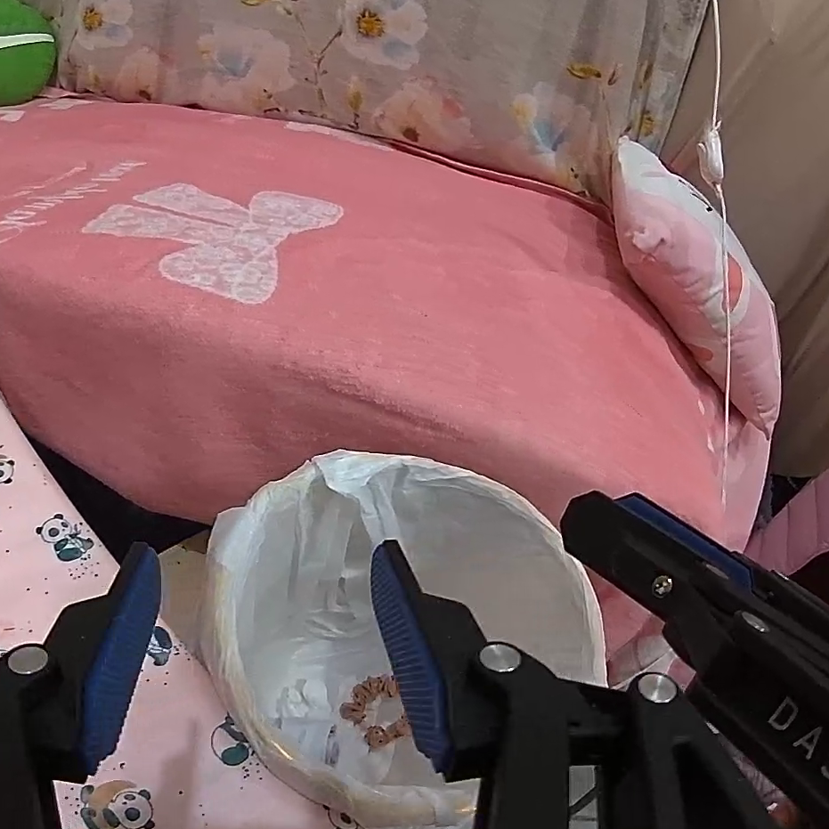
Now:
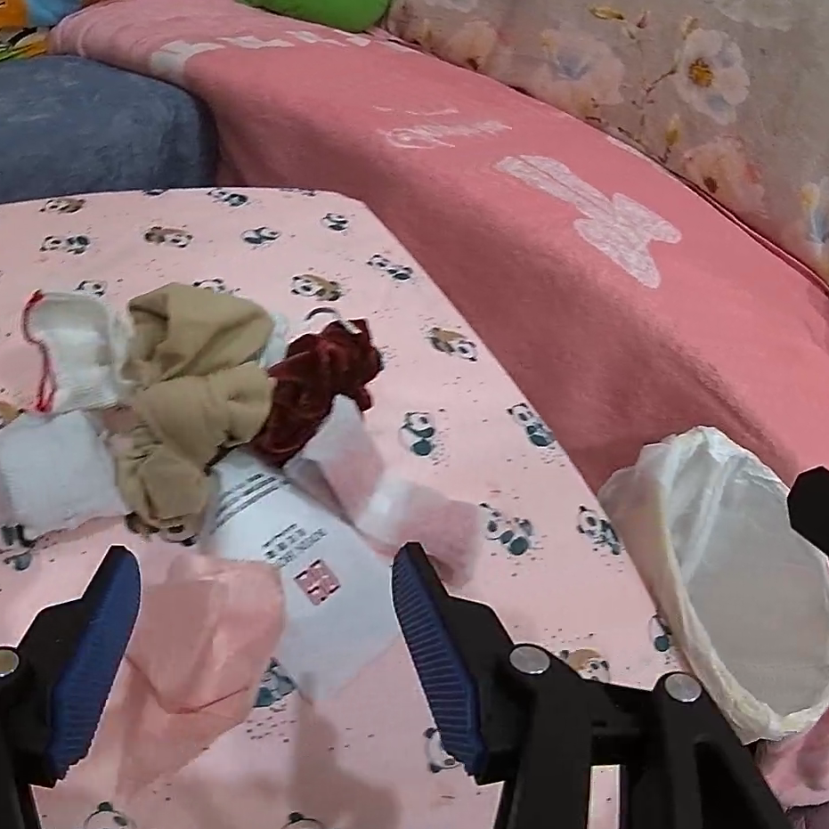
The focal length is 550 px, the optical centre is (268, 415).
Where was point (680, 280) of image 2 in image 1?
[320, 271]
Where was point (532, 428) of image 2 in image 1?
[63, 542]
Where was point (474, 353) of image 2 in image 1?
[10, 472]
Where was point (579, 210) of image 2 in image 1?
[179, 241]
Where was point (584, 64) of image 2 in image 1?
[247, 58]
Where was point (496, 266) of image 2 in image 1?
[88, 341]
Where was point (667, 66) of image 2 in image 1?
[332, 30]
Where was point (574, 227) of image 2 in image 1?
[158, 268]
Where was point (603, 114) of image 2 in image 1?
[279, 102]
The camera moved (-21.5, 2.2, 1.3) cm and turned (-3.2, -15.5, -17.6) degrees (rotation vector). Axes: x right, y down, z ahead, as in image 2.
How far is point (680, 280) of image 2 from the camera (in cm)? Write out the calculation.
Match in image 1: (320, 271)
Lens distortion: too large to triangulate
Depth by eye ≈ 44.3 cm
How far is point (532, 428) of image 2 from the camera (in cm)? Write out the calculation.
Match in image 1: (63, 542)
Lens distortion: too large to triangulate
Depth by eye ≈ 31.5 cm
